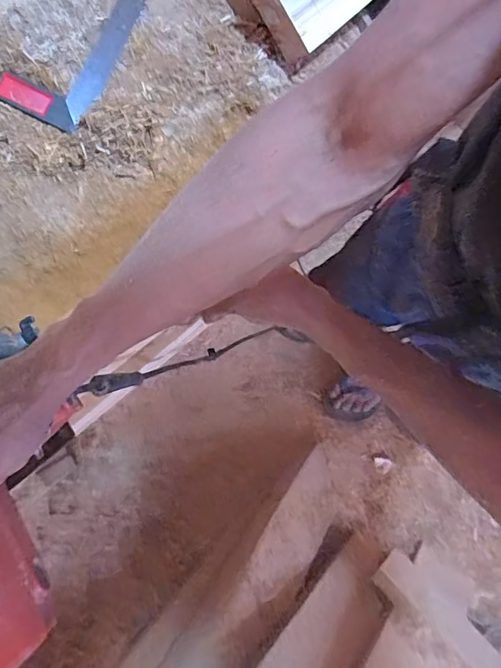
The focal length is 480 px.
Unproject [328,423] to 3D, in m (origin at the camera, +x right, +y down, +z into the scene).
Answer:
(0.175, 0.191, 1.393)

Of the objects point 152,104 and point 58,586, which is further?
point 58,586

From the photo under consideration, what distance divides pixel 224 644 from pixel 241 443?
45.8 cm

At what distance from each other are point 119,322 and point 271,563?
35.20 inches

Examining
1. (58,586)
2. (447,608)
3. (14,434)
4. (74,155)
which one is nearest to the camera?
(14,434)

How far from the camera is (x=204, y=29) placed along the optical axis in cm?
61.6

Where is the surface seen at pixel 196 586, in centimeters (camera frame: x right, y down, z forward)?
(-12.5, 44.6, 105.5)

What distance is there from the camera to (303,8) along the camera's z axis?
1.795ft

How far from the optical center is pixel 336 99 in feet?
0.838

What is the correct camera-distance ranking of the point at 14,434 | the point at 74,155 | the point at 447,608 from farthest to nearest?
the point at 447,608 > the point at 74,155 > the point at 14,434

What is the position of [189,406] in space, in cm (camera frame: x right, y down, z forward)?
(-17.9, 16.2, 133.4)

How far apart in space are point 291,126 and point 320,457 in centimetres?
115.0

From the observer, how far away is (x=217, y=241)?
29.5cm

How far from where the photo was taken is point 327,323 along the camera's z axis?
0.457m

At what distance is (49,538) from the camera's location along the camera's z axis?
885 millimetres

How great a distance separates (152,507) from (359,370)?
82.0cm

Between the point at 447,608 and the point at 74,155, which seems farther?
the point at 447,608

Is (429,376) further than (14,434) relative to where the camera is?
Yes

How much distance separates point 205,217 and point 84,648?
871 millimetres

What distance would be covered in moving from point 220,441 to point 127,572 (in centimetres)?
39.8

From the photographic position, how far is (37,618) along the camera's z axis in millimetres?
379

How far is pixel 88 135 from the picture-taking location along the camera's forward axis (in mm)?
555

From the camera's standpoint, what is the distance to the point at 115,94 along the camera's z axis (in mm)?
561
